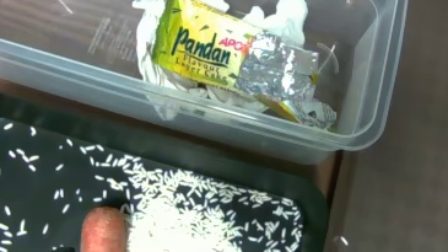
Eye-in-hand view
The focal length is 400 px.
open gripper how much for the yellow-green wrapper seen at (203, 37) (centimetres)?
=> 6.1 centimetres
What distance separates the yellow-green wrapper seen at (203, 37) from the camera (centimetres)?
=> 28.0 centimetres
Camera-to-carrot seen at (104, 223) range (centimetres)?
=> 25.5 centimetres
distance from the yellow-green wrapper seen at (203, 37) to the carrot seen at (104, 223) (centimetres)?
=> 14.0 centimetres
